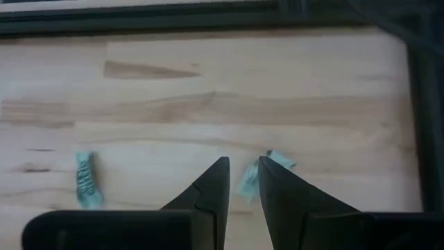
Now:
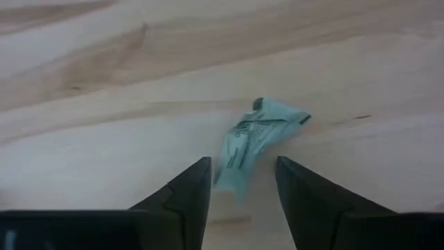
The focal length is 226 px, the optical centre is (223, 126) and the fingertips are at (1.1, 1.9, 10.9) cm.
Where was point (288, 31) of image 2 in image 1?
[295, 115]
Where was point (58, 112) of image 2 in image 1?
[152, 130]
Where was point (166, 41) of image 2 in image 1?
[224, 103]
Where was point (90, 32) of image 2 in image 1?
[182, 88]
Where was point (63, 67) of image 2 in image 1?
[161, 105]
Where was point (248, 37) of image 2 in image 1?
[271, 112]
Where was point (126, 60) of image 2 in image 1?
[199, 109]
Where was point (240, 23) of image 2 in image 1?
[269, 104]
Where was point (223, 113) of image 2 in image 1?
[248, 152]
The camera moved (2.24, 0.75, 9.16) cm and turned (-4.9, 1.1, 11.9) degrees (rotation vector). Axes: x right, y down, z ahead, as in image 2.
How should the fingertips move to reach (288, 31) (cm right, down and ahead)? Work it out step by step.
Match in image 1: (295, 115)
Lens distortion: small
Without the rotation = (295, 115) rotated by (4.9, -1.1, -11.9) degrees = (285, 81)
Shift in y = 81 - 31 = 50 px
Pixels from centre = 81 - 126 = -45 px
Depth = (focal length * move down - pixels from centre * move ahead) / shift = (226 * 0.75 - (-45) * 9.16) / 50 = (169.5 - (-412.2)) / 50 = 581.7 / 50 = 11.6 cm
Right of the camera = (x - centre x) * depth / focal length = (288 - 223) * 11.6 / 226 = 3.3 cm
Down from the camera = (y - centre y) * depth / focal length = (31 - 126) * 11.6 / 226 = -4.9 cm
From the fingertips = (right, down, depth) - fingertips = (3.3, -4.9, 11.6) - (1.1, 1.9, 10.9) = (2.2, -6.8, 0.7) cm
Between the fingers? no
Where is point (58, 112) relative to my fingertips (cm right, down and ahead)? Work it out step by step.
Match in image 1: (152, 130)
Lens distortion: small
Without the rotation = (152, 130) rotated by (4.9, -1.1, -11.9) degrees = (148, 126)
Shift in x = 148 - 58 = 90 px
Pixels from centre = 148 - 223 = -75 px
Depth = (focal length * move right - pixels from centre * move ahead) / shift = (226 * 2.24 - (-75) * 9.16) / 90 = (506.24 - (-687)) / 90 = 1193.24 / 90 = 13.3 cm
Right of the camera = (x - centre x) * depth / focal length = (58 - 223) * 13.3 / 226 = -9.7 cm
Down from the camera = (y - centre y) * depth / focal length = (112 - 126) * 13.3 / 226 = -0.8 cm
From the fingertips = (right, down, depth) - fingertips = (-9.7, -0.8, 13.3) - (1.1, 1.9, 10.9) = (-10.8, -2.7, 2.4) cm
Between the fingers? no
